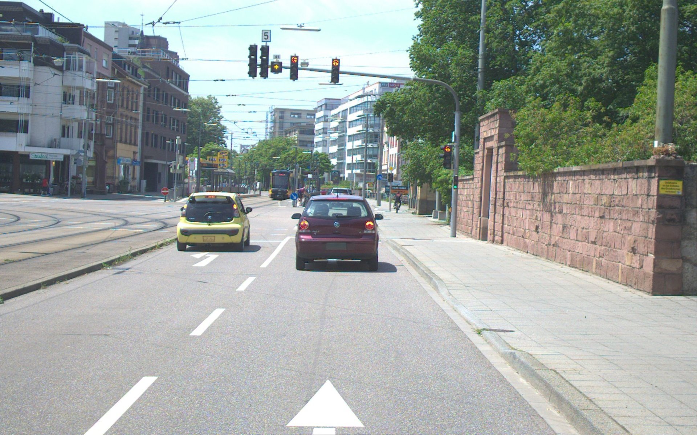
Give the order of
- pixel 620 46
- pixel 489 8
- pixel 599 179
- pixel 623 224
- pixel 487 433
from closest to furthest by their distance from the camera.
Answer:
1. pixel 487 433
2. pixel 623 224
3. pixel 599 179
4. pixel 620 46
5. pixel 489 8

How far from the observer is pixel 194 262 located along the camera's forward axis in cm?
2521

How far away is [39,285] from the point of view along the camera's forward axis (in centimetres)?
1819

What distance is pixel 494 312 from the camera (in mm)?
15385

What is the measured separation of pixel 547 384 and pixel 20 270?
13184 mm

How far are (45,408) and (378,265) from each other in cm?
1664

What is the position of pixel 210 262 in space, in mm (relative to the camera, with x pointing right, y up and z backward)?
(-2763, -998, -25277)

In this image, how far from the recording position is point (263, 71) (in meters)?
41.9

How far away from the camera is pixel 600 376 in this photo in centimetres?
953

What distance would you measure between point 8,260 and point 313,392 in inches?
572

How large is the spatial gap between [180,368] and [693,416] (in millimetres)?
4411

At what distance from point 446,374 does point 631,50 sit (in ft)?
102

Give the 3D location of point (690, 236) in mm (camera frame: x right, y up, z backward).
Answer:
(4928, -341, -17814)

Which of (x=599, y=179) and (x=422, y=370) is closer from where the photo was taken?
(x=422, y=370)

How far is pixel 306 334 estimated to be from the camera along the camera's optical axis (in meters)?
13.1

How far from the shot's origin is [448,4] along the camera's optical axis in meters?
53.7

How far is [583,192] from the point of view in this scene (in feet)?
79.6

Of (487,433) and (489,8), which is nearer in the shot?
(487,433)

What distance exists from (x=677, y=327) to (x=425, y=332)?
113 inches

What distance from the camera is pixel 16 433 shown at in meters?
7.69

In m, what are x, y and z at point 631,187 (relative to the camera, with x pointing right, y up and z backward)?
(4.60, 0.41, -20.09)

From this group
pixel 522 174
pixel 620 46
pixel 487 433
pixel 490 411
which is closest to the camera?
pixel 487 433

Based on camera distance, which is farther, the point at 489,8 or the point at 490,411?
the point at 489,8
